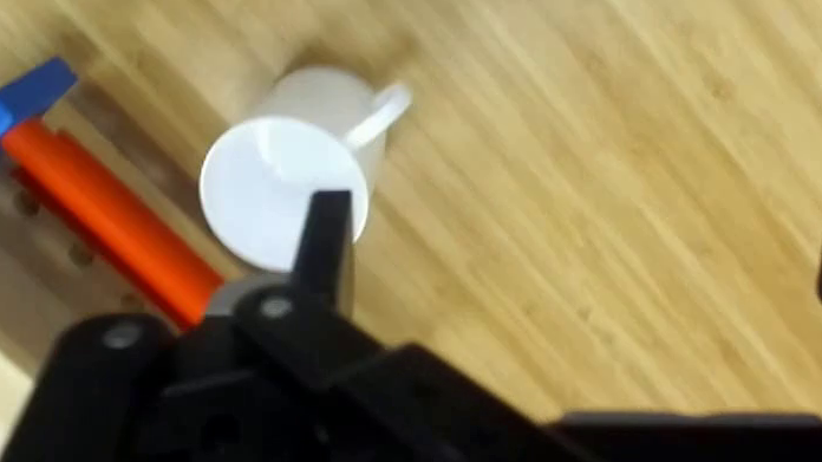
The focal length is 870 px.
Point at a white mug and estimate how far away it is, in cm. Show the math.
Location: (304, 147)
Endpoints: (220, 135), (371, 190)
Size in the image = √((371 - 220)² + (190 - 135)²) = 161 px
Real size ≈ 6.7 cm
Distance = focal length × real size / size in the image = 870 × 6.7 / 161 = 36.2 cm
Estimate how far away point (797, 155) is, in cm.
43.7
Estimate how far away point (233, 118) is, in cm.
45.6
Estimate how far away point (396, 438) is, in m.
0.09
